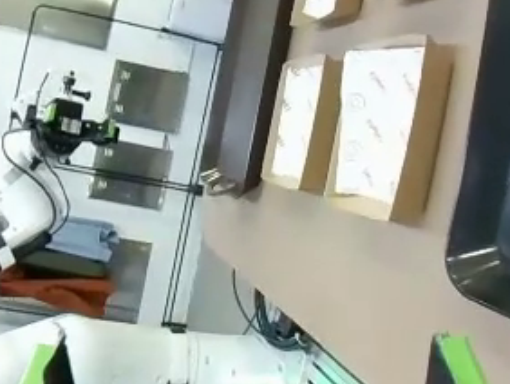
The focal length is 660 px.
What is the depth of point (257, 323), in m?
1.060
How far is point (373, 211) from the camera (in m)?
0.508
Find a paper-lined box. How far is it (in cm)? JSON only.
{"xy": [396, 82], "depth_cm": 51.0}
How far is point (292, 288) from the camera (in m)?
0.700
